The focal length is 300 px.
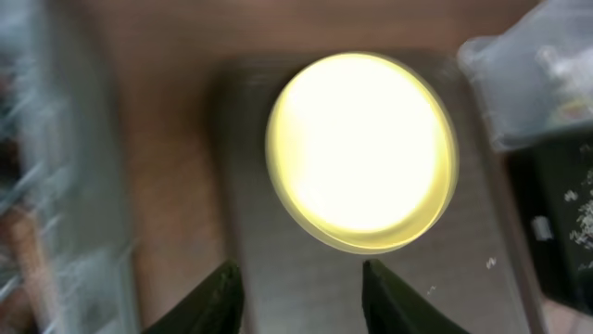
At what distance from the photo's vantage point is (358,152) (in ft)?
0.967

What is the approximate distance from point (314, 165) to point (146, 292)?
0.556 feet

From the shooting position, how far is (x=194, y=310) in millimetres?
62

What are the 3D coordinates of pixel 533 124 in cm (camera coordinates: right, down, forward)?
(27.0, -4.9, 34.2)

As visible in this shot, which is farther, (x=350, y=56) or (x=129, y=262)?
(x=350, y=56)

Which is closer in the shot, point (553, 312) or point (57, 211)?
point (57, 211)

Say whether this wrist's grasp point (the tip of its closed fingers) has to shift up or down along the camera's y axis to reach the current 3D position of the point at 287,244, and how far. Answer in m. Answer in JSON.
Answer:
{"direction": "down", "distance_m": 0.033}

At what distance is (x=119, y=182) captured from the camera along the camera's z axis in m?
0.238

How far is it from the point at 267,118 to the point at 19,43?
0.193m

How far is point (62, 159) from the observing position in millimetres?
224

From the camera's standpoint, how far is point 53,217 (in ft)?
0.701

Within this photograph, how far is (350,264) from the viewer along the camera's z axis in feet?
0.907

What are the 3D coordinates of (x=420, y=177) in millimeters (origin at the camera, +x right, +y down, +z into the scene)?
(124, 10, 307)

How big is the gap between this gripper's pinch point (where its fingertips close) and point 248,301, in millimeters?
173

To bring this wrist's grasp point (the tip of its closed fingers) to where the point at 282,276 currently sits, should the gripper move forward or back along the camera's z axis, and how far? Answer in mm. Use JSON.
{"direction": "forward", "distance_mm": 162}

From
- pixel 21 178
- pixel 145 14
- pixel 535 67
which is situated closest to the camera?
pixel 21 178

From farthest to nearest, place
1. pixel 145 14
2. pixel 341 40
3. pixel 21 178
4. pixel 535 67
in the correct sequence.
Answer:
pixel 535 67, pixel 341 40, pixel 145 14, pixel 21 178

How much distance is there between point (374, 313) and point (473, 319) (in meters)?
0.292

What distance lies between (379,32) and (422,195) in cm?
18.8

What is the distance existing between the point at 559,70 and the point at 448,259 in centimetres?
27.0

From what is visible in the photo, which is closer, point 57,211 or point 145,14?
point 57,211

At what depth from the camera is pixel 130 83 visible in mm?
257

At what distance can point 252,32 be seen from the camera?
296 mm

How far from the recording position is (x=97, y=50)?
256 mm

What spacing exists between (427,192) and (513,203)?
112mm

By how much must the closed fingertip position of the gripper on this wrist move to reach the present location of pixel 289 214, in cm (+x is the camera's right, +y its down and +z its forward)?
(-0.7, 0.8, 17.4)

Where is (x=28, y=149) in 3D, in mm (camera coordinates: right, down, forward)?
(-197, -13, 217)
